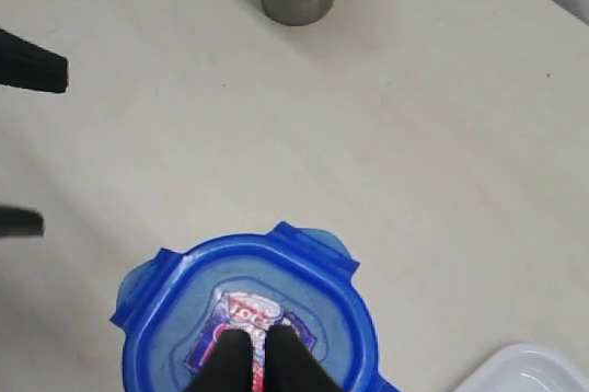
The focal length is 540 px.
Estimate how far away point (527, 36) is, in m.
0.44
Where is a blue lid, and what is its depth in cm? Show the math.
Position in the image: (250, 281)
Edge pixels: (115, 323), (373, 329)
Size in the image = √((373 − 115)² + (329 − 323)²) = 258 px
Real size ≈ 9.2 cm
Depth = focal length × real size / size in the image = 540 × 9.2 / 258 = 19.3 cm
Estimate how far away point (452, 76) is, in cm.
43.1
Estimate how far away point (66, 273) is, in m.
0.39
